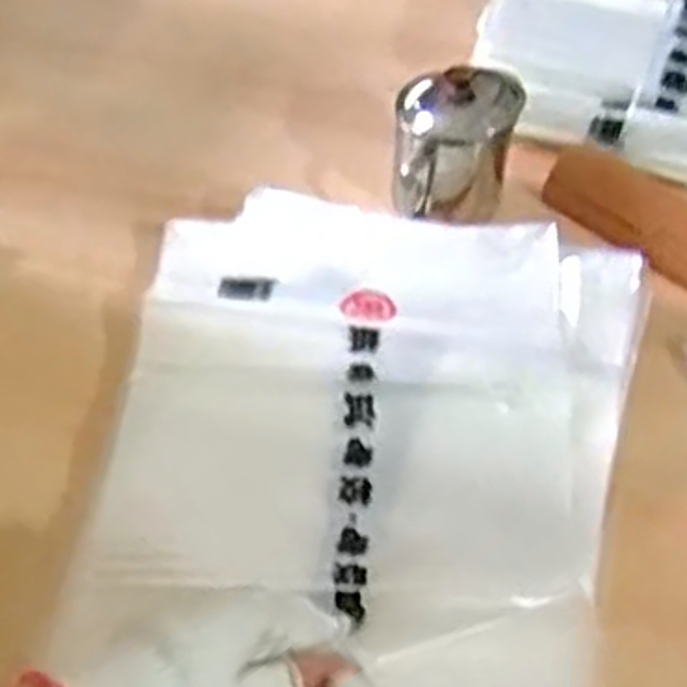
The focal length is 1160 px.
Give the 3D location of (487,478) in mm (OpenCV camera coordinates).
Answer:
(88, 82, 701)

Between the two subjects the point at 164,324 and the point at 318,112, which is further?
the point at 318,112

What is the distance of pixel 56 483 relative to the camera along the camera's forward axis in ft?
2.424

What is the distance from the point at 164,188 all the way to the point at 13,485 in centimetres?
29.2

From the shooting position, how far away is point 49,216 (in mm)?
883

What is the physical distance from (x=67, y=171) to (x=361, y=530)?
41.4 centimetres

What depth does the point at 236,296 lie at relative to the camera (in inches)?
32.04

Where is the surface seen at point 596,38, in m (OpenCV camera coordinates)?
(0.206, -0.248, 0.960)

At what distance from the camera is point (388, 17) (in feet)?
3.722

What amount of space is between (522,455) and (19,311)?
0.372m

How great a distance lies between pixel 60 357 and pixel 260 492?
7.90 inches

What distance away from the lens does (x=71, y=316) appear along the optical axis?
32.72 inches

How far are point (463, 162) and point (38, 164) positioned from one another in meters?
0.334

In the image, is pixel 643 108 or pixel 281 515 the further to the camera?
pixel 643 108

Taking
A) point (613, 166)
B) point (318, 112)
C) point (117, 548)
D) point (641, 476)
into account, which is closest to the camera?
point (117, 548)

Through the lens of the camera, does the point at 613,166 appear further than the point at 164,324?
Yes

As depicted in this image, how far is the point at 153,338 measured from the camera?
2.563 feet

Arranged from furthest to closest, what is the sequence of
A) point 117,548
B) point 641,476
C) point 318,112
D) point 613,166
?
point 318,112
point 613,166
point 641,476
point 117,548

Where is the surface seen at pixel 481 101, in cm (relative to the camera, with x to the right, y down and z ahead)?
(9.9, -17.3, 84.5)

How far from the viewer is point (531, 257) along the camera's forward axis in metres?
0.816

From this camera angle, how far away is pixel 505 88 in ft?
2.804

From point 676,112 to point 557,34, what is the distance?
0.397 feet

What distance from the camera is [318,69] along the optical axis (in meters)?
1.099
